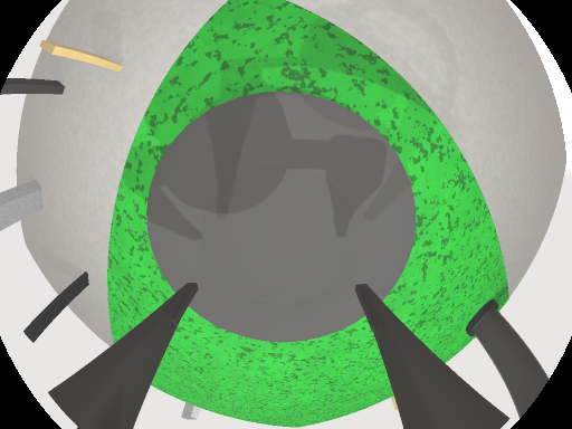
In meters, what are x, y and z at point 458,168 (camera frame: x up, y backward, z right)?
(0.043, -0.127, 0.162)

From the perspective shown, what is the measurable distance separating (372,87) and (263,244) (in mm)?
146

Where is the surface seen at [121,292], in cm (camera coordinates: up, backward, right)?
(-10.7, -18.2, -22.7)

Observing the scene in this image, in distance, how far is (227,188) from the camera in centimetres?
13.3

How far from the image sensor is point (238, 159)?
0.403ft

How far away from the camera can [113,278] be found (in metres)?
0.17

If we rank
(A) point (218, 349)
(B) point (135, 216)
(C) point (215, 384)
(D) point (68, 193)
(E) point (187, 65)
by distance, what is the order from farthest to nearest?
1. (D) point (68, 193)
2. (C) point (215, 384)
3. (A) point (218, 349)
4. (B) point (135, 216)
5. (E) point (187, 65)

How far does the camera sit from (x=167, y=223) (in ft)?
0.44

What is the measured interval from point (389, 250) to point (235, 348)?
0.714 ft

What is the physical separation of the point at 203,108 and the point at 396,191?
0.15 metres

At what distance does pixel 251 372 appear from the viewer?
23.0cm

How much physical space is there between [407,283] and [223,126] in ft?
0.71

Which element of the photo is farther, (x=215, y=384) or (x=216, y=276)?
(x=215, y=384)

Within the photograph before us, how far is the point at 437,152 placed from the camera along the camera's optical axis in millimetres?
124

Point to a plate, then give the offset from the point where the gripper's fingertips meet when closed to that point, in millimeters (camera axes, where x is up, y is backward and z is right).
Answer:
[280, 216], offset (45, -29, 3)

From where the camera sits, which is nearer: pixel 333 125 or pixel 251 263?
pixel 333 125

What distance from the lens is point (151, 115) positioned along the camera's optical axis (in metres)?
0.12

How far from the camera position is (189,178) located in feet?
0.40
